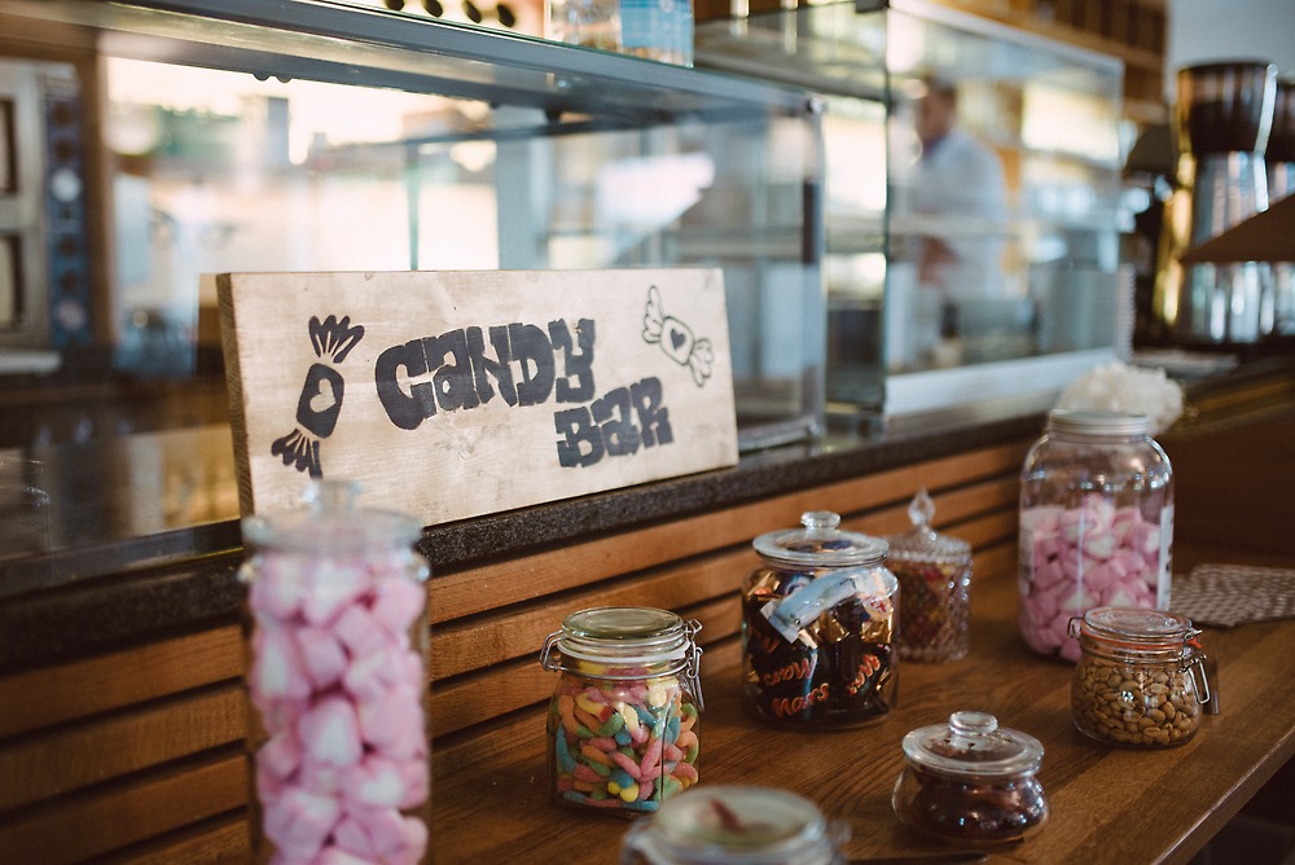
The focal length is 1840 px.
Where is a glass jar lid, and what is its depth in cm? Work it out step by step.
Pixel: (332, 523)
Endpoints: (242, 525), (418, 523)
Apparent size = sqrt((418 - 242)^2 + (525 - 523)^2) = 176 px
Real size: about 10.6 cm
Distance = focal length * real size / apparent size = 1840 * 10.6 / 176 = 110.8 cm
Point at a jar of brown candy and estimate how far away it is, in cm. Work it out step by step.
Pixel: (820, 627)
Endpoints: (817, 728), (820, 510)
Apparent size = sqrt((820 - 817)^2 + (728 - 510)^2) = 218 px
Real size: about 16.8 cm
Distance = focal length * real size / apparent size = 1840 * 16.8 / 218 = 141.8 cm
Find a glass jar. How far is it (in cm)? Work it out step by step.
Pixel: (1092, 523)
Endpoints: (1063, 655), (1115, 412)
Apparent size = sqrt((1115 - 1063)^2 + (655 - 412)^2) = 249 px
Real size: about 21.8 cm
Distance = focal length * real size / apparent size = 1840 * 21.8 / 249 = 161.1 cm
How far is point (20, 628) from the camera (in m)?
1.144
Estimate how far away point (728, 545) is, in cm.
160.0
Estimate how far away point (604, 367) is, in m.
1.482
